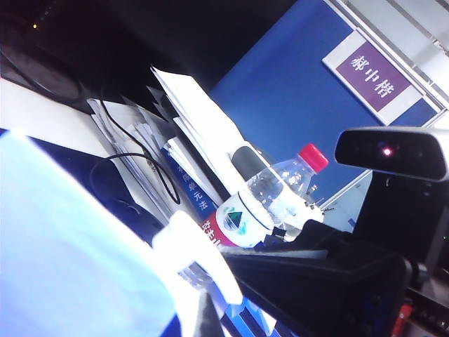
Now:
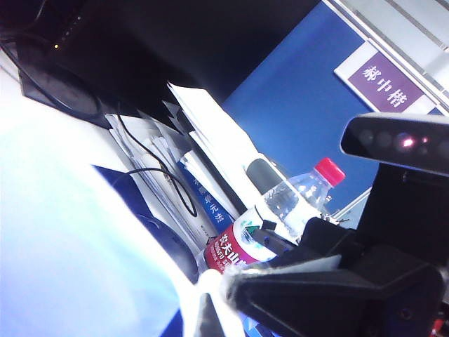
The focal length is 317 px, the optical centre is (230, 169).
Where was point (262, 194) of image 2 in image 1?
[245, 180]
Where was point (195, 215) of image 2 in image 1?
[178, 202]
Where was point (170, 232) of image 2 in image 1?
[152, 218]
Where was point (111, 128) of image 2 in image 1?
[93, 113]
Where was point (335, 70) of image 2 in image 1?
[323, 59]
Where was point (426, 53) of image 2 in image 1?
[413, 42]
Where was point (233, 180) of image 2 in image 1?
[217, 167]
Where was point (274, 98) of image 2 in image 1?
[262, 87]
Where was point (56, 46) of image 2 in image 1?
[35, 26]
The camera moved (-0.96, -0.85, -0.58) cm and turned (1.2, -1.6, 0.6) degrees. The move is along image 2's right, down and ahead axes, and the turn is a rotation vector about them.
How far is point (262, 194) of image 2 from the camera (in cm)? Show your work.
In image 1: (245, 180)
Lens distortion: small
Without the rotation = (245, 180) rotated by (-1.2, 1.6, -0.6) degrees = (254, 186)
Disparity in x = 254 − 262 = -8 px, too small to triangulate
Depth by eye ≈ 47.5 cm
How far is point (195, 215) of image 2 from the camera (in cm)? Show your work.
In image 1: (178, 202)
Lens distortion: small
Without the rotation = (178, 202) rotated by (-1.2, 1.6, -0.6) degrees = (187, 209)
Disparity in x = 187 − 195 = -8 px, too small to triangulate
Depth by eye ≈ 46.0 cm
